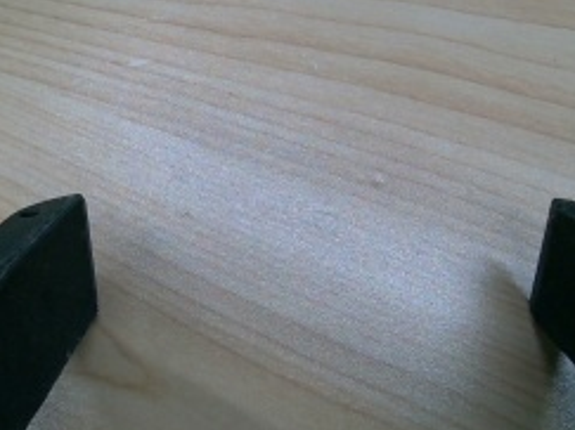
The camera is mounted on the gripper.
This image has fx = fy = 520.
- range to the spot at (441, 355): 100 millimeters.
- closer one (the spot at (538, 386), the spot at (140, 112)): The spot at (538, 386).
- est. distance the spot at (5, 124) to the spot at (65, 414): 73 millimeters.
